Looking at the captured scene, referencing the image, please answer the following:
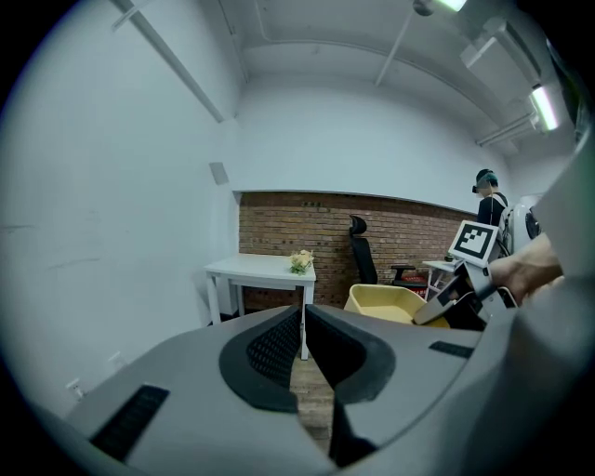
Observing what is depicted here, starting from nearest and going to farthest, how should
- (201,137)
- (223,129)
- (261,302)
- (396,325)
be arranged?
1. (396,325)
2. (201,137)
3. (223,129)
4. (261,302)

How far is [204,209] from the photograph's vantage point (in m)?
1.128

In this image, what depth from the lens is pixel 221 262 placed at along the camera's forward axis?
1.064 meters

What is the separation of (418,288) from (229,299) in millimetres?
1700

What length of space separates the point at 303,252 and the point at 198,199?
0.992m

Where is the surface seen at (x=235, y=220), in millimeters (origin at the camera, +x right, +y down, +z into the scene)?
(-684, -174, 1426)

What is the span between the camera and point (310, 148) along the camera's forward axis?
4.154 feet

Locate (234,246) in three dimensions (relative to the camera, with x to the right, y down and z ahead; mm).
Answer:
(-689, 105, 1415)

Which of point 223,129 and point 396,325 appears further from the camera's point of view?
point 223,129

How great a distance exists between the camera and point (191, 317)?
91.9 centimetres

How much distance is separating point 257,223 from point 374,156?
1.432m

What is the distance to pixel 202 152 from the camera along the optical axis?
3.185 ft

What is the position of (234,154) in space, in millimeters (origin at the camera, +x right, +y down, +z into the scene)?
(-680, -866, 1279)

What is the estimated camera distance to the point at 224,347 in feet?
0.161

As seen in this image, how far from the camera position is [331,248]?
57.30 inches

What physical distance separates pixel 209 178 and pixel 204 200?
23.3cm

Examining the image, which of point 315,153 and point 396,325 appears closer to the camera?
point 396,325

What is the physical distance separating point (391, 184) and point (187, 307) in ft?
7.200

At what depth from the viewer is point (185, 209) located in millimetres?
893

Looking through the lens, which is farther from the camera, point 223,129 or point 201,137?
point 223,129

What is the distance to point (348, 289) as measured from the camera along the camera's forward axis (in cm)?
147.0

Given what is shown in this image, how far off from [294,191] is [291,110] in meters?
0.960

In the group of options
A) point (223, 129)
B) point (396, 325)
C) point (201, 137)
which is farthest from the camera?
point (223, 129)
